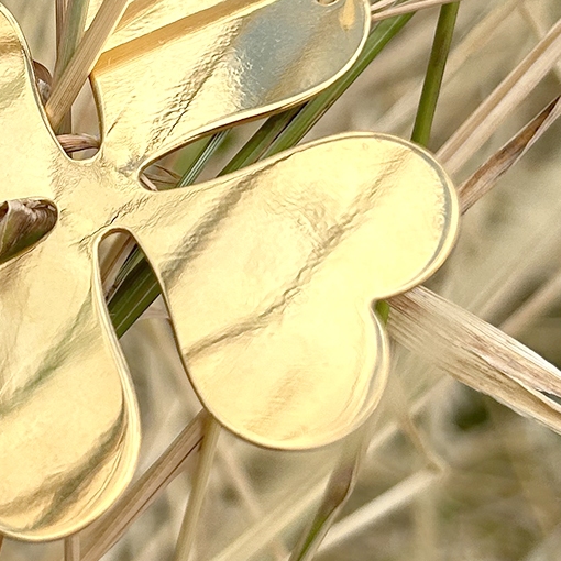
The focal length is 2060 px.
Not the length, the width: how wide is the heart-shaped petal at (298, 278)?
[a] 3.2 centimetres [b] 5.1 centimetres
a
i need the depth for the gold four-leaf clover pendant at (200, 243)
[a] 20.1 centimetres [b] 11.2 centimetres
a
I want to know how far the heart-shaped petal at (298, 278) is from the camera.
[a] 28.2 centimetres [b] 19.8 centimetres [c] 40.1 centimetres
b
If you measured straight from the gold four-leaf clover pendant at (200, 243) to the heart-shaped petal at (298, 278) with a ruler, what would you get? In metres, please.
0.010 metres
